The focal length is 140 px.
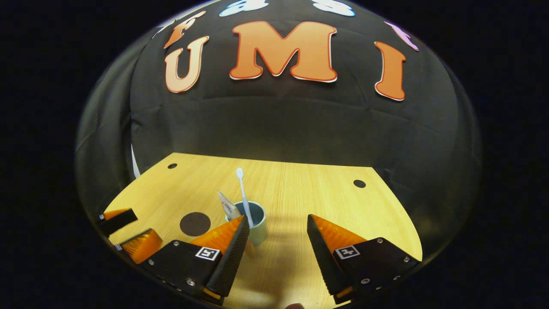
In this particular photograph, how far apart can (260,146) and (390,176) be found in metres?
0.65

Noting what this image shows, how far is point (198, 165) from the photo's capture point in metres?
0.54

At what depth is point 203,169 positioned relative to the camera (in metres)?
0.52

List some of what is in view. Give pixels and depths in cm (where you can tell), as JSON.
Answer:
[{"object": "cup", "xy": [256, 223]}, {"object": "bench", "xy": [300, 189], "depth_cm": 42.9}]

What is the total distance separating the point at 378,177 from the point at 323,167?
0.26 meters

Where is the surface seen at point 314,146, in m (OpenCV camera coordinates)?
(0.152, -0.050, 0.519)

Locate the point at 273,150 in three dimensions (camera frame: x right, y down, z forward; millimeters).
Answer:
(-7, -36, 554)

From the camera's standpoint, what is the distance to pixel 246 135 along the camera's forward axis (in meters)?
0.53

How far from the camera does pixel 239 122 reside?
0.49 metres

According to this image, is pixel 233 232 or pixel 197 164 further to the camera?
pixel 197 164

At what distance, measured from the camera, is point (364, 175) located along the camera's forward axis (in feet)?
1.60

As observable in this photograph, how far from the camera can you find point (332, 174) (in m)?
0.50

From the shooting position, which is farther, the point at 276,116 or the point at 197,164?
the point at 197,164

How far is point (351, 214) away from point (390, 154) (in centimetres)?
40.4

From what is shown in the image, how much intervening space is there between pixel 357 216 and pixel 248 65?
2.033ft

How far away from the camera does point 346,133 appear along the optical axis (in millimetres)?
458

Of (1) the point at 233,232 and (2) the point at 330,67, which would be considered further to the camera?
(2) the point at 330,67

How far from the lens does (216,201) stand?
0.36 meters
